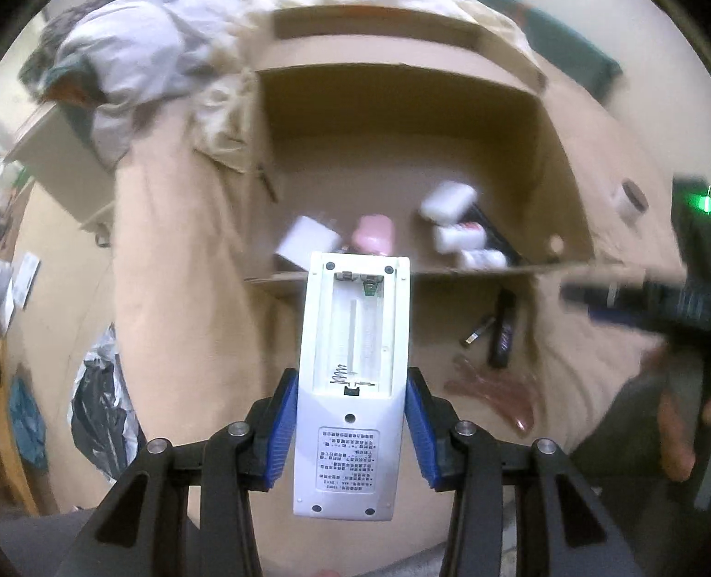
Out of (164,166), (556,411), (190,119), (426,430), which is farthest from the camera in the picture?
(190,119)

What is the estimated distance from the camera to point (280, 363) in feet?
0.725

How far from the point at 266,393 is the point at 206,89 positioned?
402mm

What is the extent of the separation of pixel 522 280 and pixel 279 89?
30.4cm

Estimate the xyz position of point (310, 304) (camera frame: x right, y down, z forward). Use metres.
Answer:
(-0.018, 0.007, 0.117)

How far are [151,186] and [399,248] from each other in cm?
32.1

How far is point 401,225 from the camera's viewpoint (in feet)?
0.892

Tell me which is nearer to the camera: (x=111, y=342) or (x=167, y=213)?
(x=167, y=213)

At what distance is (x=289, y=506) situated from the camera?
17.6 centimetres

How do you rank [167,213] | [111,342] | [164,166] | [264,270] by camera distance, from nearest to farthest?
[264,270], [167,213], [164,166], [111,342]

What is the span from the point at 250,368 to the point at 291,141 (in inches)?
9.31

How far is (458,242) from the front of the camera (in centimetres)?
25.2

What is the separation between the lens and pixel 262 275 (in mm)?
186

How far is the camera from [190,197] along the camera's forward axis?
276 millimetres

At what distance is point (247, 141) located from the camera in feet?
0.540

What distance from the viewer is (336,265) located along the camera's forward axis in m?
0.122

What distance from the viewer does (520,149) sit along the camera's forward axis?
259 millimetres

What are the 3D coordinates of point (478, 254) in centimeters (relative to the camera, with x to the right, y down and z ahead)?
(11.8, -3.3, 25.2)

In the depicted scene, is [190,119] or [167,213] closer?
[167,213]

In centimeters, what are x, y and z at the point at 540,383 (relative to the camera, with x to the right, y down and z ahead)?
(18.4, 9.2, 22.7)

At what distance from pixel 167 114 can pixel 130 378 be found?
42.1cm

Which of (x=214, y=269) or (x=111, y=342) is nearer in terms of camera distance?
(x=214, y=269)

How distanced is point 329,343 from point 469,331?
0.174 metres
